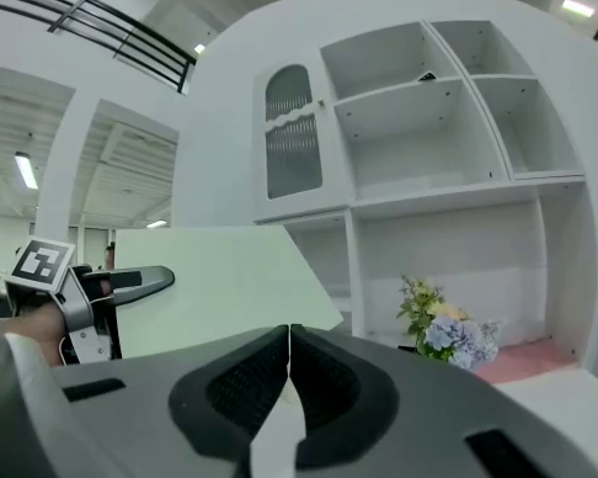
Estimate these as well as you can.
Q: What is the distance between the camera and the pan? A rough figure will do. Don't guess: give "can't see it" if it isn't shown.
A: can't see it
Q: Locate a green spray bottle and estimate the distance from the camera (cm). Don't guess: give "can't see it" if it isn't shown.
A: can't see it
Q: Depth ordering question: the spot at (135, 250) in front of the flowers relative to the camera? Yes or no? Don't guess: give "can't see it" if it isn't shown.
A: yes
